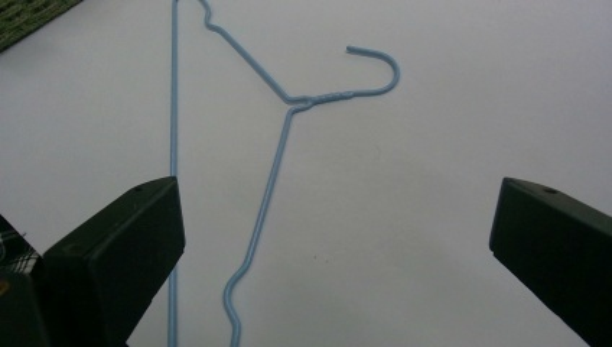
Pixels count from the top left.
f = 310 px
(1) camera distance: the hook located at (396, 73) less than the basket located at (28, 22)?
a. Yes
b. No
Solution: a.
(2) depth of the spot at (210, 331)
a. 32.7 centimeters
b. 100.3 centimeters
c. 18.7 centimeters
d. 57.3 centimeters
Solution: c.
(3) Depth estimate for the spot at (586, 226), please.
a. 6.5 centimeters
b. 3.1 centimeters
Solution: a.
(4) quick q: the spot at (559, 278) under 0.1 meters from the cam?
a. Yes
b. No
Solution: a.
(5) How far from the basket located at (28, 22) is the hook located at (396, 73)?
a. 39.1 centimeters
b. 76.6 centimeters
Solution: a.
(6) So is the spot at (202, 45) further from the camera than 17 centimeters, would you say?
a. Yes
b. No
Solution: a.
